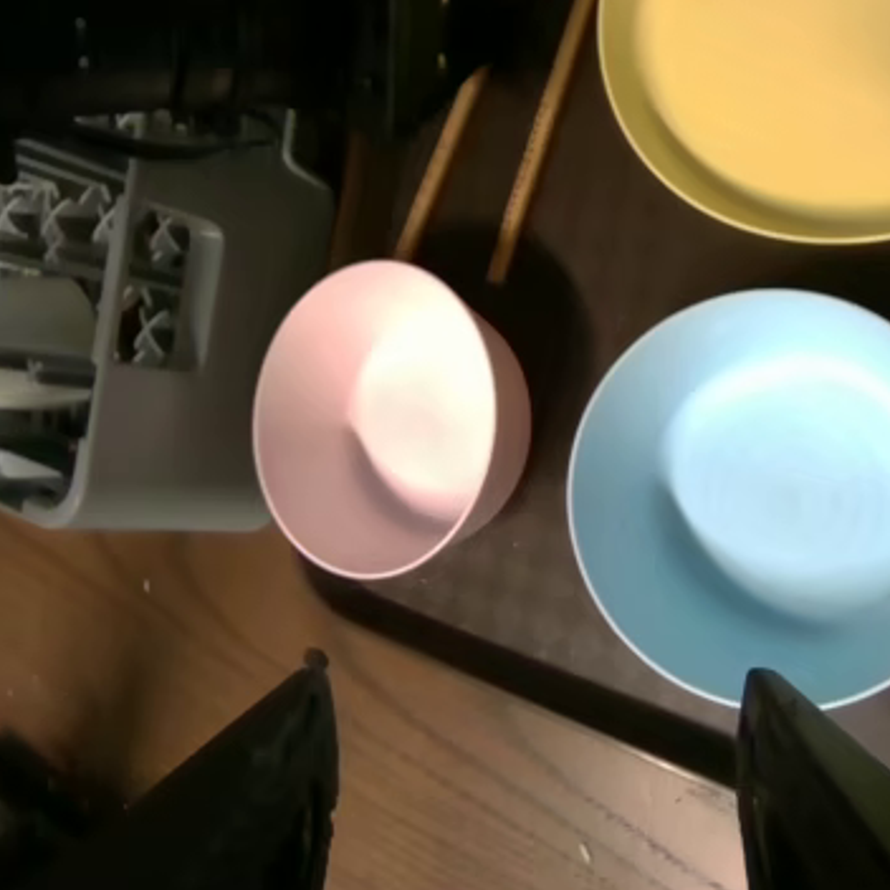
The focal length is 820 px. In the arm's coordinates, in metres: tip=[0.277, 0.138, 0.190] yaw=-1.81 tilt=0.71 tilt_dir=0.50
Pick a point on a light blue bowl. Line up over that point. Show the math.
Light blue bowl: at (782, 489)
Where the gripper would land: (835, 590)
Error right in the image ~ -0.016 m
Error up in the image ~ 0.032 m
Image right, in the arm's axes = (cos(yaw), sin(yaw)) = (cos(-1.81), sin(-1.81)) = (-0.237, -0.972)
Image up, in the arm's axes = (-sin(yaw), cos(yaw)) = (0.972, -0.237)
Move = error right * image right + error up * image up = -0.016 * (-0.237, -0.972) + 0.032 * (0.972, -0.237) = (0.035, 0.008) m
New position = tip + move = (0.277, 0.138) + (0.035, 0.008) = (0.312, 0.146) m
Length of the move = sqrt(0.035**2 + 0.008**2) = 0.036 m
Lined up to begin with (within 0.02 m)? 0.036 >= 0.02, so no
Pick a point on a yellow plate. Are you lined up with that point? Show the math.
Yellow plate: at (845, 115)
Where the gripper would land: (835, 590)
Error right in the image ~ 0.007 m
Error up in the image ~ 0.154 m
Image right, in the arm's axes = (cos(yaw), sin(yaw)) = (cos(-1.81), sin(-1.81)) = (-0.237, -0.972)
Image up, in the arm's axes = (-sin(yaw), cos(yaw)) = (0.972, -0.237)
Move = error right * image right + error up * image up = 0.007 * (-0.237, -0.972) + 0.154 * (0.972, -0.237) = (0.148, -0.043) m
New position = tip + move = (0.277, 0.138) + (0.148, -0.043) = (0.425, 0.095) m
Length of the move = sqrt(0.148**2 + (-0.043)**2) = 0.154 m
Lined up (within 0.02 m)? 0.154 >= 0.02, so no
